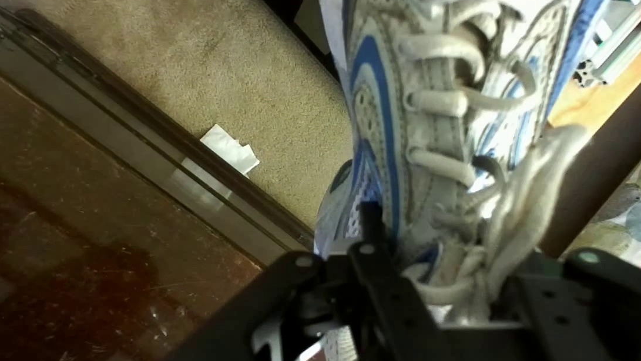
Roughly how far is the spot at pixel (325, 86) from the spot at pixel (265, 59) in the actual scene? 6.3 in
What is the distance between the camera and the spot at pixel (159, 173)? 15.3 in
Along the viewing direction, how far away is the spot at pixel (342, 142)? 44.1 in
